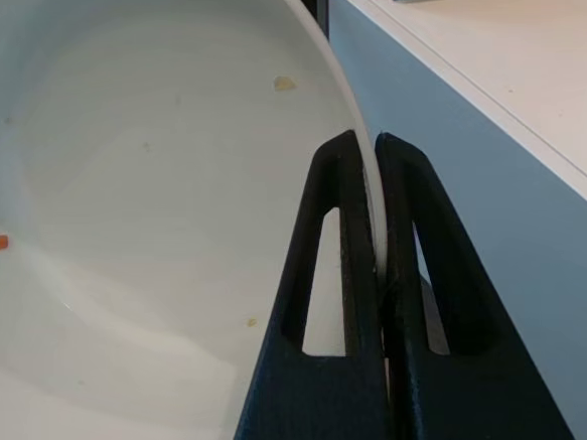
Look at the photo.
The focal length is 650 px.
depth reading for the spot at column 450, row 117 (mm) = 594
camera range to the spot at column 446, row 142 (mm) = 618
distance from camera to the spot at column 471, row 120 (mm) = 568
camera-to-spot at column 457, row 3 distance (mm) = 643
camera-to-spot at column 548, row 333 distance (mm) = 613
